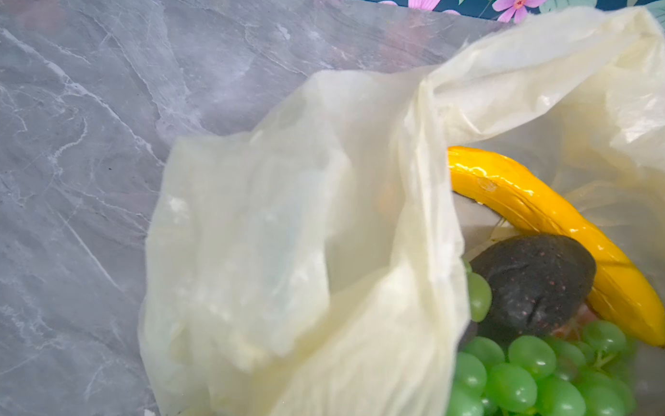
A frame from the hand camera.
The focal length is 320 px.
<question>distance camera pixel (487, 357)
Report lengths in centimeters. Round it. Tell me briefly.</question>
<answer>The depth is 15 cm.</answer>
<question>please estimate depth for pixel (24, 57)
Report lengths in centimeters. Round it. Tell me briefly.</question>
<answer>Its depth is about 24 cm.</answer>
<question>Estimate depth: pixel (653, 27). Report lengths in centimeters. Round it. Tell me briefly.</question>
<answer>About 17 cm from the camera.</answer>
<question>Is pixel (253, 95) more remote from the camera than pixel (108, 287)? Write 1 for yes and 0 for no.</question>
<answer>1</answer>
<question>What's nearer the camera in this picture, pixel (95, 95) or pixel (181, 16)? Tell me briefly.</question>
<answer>The closer one is pixel (95, 95).</answer>
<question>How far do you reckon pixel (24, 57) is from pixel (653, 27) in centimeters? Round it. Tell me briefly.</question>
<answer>Best guess: 40 cm.</answer>
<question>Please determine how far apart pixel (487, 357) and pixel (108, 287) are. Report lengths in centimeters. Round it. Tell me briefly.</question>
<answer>The distance is about 20 cm.</answer>
